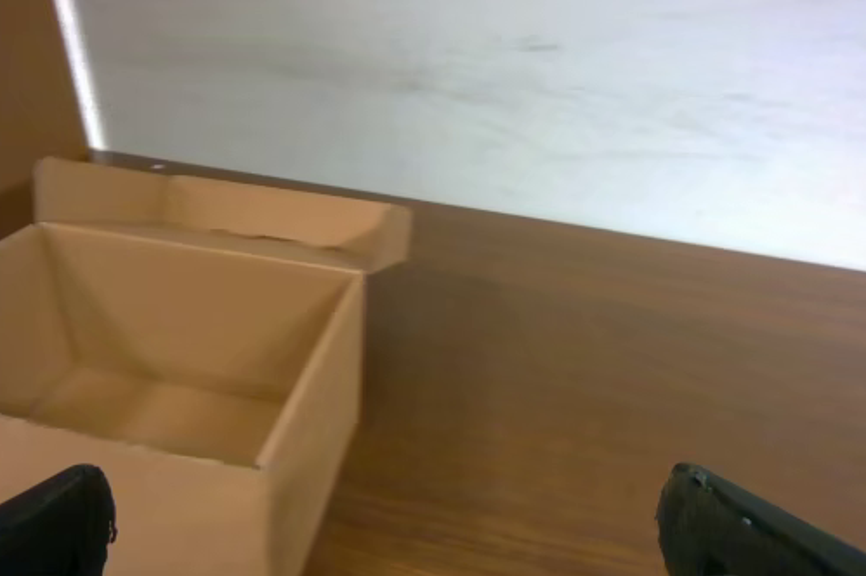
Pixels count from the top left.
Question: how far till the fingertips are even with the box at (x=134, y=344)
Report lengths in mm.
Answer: Roughly 225 mm ahead of the tips.

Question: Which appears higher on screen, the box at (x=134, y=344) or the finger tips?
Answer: The box at (x=134, y=344) is higher in the photo.

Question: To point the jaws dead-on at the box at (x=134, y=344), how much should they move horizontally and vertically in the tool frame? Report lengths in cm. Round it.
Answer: It's 16 cm to the left and 11 cm down.

